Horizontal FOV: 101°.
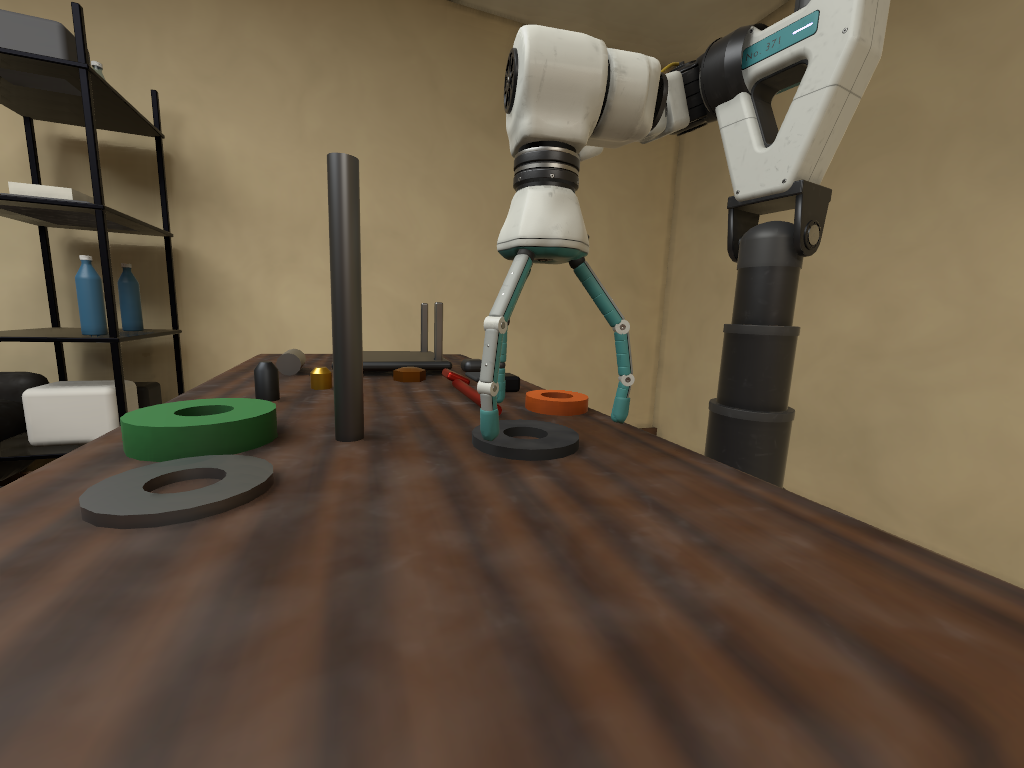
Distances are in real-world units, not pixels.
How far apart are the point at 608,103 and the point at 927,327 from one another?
7.287ft

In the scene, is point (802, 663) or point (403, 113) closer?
point (802, 663)

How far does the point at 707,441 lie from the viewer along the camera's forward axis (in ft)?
2.722

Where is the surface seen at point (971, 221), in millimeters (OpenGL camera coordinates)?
(1809, 640, -1674)

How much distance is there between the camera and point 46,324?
2061 mm

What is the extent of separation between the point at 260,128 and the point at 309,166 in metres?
0.274

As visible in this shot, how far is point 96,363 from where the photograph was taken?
2.152 meters

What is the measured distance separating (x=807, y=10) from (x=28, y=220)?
2.721 m

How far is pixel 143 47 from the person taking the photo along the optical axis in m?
2.019

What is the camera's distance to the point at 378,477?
315mm

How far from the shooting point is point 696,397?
3027 millimetres

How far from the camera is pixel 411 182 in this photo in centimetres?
253.1

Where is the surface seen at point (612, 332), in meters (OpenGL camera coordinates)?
(0.756, 0.387, -3.196)

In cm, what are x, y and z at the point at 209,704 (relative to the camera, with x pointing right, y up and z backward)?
(-9.4, -10.0, -13.2)

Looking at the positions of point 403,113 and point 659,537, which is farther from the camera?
point 403,113

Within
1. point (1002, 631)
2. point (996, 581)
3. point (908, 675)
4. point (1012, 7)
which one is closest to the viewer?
point (908, 675)

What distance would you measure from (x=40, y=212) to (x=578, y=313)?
8.835 ft

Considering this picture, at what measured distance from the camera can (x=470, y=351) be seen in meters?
2.832

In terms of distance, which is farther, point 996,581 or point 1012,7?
point 1012,7

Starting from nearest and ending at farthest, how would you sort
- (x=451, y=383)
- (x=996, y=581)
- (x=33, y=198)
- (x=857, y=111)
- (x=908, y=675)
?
(x=908, y=675) < (x=996, y=581) < (x=451, y=383) < (x=33, y=198) < (x=857, y=111)

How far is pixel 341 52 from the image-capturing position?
2.300 metres

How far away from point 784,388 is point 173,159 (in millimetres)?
2810

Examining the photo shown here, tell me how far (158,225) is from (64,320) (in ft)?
2.096
